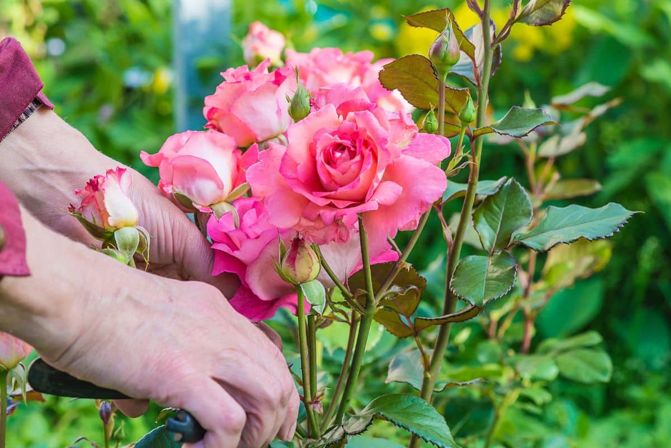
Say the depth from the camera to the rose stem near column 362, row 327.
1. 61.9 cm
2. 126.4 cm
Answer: 1
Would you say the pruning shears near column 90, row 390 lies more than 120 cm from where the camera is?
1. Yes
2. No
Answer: 2
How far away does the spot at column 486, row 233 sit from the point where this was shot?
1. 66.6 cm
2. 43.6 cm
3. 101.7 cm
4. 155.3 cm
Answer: 1
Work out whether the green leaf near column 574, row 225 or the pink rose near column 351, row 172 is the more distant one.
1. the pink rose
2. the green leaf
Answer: 2
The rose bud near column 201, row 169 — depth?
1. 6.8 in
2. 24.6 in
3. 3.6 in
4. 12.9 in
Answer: 2
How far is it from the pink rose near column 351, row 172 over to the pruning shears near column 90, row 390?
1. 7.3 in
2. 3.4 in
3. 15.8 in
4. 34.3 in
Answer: 1
